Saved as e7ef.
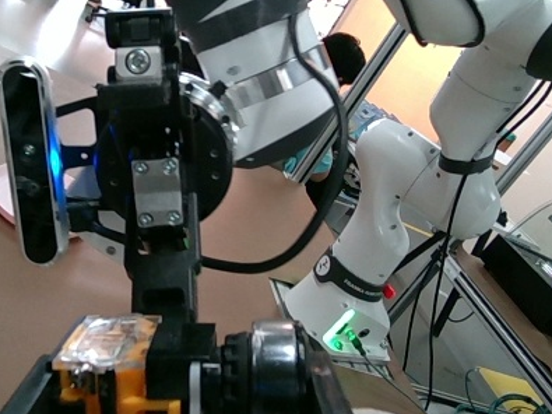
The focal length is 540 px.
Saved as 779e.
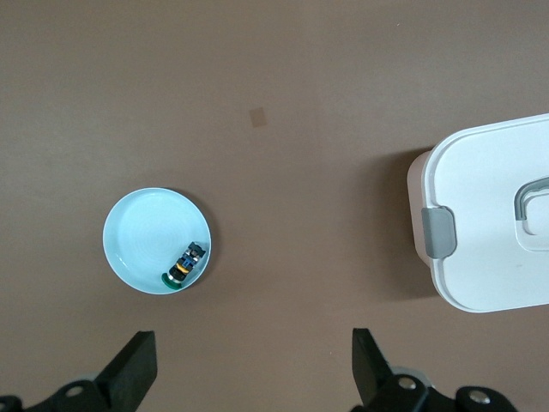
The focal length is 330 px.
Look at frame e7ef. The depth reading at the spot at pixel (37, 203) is 28 centimeters.
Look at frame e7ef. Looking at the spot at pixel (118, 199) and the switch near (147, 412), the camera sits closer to the switch near (147, 412).
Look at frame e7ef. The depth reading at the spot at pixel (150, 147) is 29 centimeters.
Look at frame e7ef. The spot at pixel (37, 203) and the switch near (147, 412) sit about 18 centimeters from each other.
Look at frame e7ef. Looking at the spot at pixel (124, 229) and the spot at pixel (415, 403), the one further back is the spot at pixel (415, 403).
